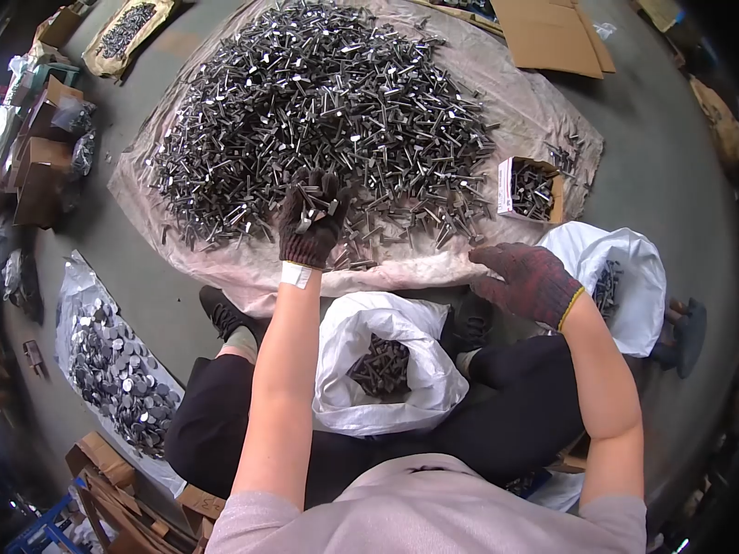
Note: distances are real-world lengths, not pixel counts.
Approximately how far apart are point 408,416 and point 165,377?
0.74 m

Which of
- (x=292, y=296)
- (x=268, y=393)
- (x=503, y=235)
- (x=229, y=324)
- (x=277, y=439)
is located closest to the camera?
(x=277, y=439)

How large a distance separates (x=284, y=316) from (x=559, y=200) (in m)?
0.65

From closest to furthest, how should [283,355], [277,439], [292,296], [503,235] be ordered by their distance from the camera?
[277,439], [283,355], [292,296], [503,235]

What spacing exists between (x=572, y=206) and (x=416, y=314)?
541 millimetres

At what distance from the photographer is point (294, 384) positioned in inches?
12.20

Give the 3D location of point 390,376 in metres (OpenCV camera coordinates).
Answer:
(0.047, 0.208, 0.565)

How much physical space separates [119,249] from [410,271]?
2.988 ft

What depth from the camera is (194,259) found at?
2.110 feet

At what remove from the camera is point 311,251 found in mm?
383

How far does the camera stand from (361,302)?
1.784 feet

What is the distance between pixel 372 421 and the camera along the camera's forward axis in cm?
43.9

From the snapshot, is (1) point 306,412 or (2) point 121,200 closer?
(1) point 306,412

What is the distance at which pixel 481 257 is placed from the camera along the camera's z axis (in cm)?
31.9

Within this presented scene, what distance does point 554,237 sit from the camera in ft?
1.74

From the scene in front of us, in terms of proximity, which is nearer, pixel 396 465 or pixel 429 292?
pixel 396 465

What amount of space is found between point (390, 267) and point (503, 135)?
1.504 ft

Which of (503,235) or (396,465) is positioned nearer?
(396,465)

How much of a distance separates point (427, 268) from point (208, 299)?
0.53 metres

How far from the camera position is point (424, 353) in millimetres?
403

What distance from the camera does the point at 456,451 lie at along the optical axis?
1.270 feet

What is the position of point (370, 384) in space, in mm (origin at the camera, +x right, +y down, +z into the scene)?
(5, 234, 589)

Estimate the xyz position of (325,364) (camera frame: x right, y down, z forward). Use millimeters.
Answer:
(-69, 141, 439)
